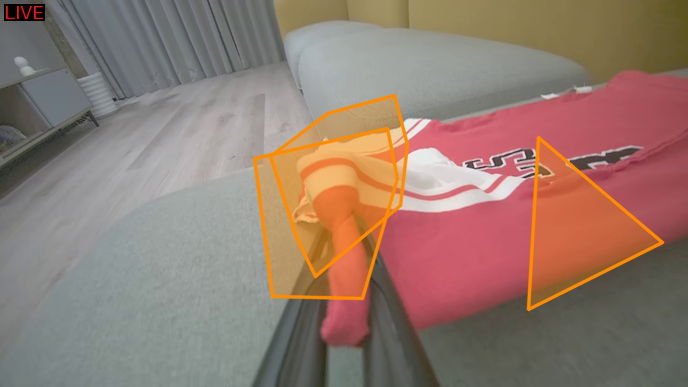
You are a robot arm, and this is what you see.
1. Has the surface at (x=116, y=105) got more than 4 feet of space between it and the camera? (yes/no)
yes
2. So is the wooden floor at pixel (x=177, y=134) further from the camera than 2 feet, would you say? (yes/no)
yes
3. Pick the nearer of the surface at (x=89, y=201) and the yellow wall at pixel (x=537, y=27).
the yellow wall at pixel (x=537, y=27)
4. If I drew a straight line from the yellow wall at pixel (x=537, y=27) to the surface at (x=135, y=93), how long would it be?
12.4 feet
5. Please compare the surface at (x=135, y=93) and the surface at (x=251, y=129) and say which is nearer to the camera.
the surface at (x=251, y=129)
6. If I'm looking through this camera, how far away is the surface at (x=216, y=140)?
4.7 feet
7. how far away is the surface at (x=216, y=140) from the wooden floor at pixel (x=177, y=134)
1.3 feet
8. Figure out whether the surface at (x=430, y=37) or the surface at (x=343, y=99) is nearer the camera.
the surface at (x=343, y=99)
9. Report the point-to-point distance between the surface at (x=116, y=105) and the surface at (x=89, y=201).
6.4 feet
